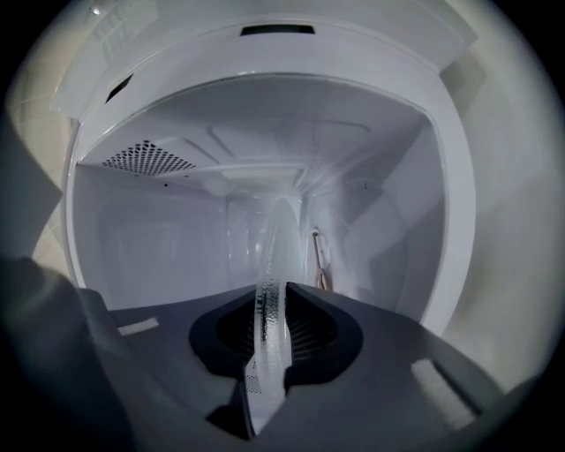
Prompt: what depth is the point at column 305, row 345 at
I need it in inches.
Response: 2.9

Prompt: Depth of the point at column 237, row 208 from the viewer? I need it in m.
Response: 0.301

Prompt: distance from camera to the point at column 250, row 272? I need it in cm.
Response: 32.3

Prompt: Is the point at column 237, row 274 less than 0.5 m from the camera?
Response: yes

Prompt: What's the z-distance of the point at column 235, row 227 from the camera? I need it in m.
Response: 0.306

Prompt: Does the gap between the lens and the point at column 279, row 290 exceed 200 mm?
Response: no

